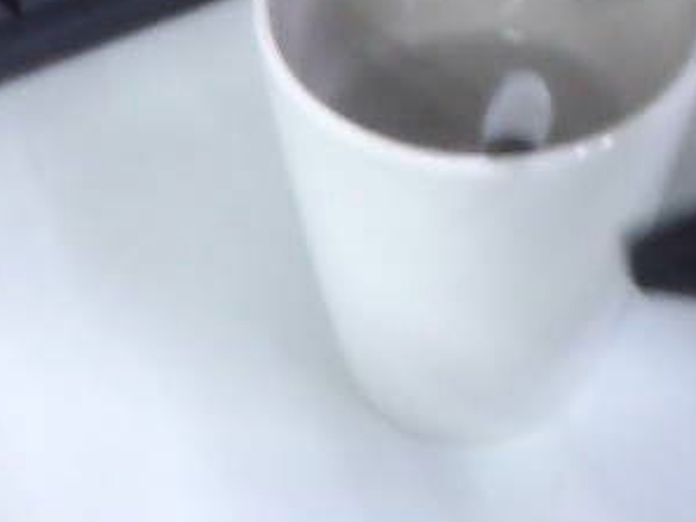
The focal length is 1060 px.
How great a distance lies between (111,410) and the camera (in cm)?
28.5

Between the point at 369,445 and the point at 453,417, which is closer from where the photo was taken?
the point at 453,417

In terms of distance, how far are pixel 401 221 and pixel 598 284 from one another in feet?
0.15

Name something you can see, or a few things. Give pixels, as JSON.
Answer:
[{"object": "spoon", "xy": [514, 106]}]

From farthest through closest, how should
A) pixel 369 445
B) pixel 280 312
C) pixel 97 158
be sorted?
pixel 97 158 > pixel 280 312 > pixel 369 445

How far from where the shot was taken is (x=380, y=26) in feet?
0.76

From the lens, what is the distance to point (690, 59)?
17.2cm

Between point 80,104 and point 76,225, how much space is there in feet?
0.16

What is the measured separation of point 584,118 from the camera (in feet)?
0.76

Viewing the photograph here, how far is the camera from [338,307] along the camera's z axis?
0.775ft

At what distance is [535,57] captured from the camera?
239mm

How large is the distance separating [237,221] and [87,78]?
0.259 ft

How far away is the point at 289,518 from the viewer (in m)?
0.27

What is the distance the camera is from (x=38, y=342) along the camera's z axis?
0.977 ft

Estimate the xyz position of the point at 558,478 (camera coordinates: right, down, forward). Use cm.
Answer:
(5.2, 5.3, 26.4)

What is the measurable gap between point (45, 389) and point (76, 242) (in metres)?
0.05

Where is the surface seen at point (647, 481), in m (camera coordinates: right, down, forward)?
(0.074, 0.054, 0.262)

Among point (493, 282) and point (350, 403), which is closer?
point (493, 282)
